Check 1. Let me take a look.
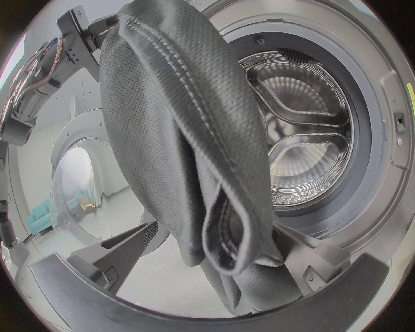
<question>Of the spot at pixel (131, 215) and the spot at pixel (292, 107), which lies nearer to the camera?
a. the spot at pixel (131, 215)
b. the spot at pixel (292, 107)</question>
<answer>a</answer>
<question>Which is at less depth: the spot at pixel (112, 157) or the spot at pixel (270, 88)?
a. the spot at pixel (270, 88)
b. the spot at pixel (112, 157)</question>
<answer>b</answer>
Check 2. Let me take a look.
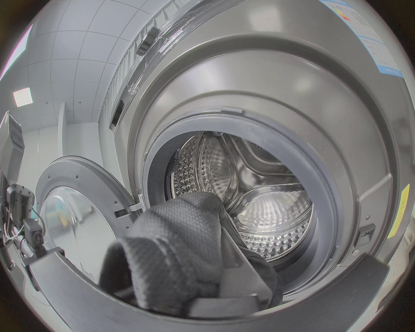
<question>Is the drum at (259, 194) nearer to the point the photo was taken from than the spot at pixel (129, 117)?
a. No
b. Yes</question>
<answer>a</answer>
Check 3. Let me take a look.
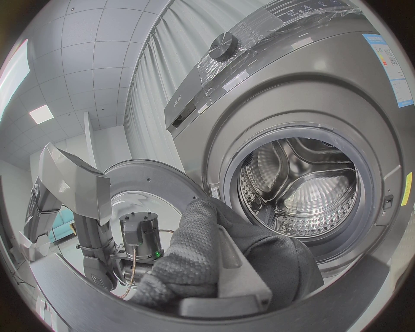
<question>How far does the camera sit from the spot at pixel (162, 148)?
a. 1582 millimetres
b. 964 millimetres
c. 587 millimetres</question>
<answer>a</answer>
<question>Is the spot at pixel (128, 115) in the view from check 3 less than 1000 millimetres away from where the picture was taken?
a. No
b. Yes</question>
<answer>a</answer>
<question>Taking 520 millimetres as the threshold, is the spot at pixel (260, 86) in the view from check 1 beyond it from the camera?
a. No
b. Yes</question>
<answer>a</answer>
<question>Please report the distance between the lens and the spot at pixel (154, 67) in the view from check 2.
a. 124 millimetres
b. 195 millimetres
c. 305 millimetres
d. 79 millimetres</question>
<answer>a</answer>
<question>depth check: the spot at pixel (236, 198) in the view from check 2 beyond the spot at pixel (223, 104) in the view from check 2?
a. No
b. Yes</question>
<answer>b</answer>
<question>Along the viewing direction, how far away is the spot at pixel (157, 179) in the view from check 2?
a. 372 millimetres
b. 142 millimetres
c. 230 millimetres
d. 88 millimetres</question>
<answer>c</answer>
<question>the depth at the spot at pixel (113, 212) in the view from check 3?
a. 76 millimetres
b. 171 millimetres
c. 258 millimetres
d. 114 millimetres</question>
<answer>c</answer>
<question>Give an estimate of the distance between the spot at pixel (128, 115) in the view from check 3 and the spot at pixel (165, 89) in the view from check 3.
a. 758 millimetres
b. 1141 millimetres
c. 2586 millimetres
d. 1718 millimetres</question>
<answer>c</answer>
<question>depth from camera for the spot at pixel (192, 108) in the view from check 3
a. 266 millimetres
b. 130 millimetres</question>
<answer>a</answer>
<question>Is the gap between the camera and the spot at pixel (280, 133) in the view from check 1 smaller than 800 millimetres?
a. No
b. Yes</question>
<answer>b</answer>
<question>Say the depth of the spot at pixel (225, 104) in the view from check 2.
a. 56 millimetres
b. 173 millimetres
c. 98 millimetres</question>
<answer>c</answer>
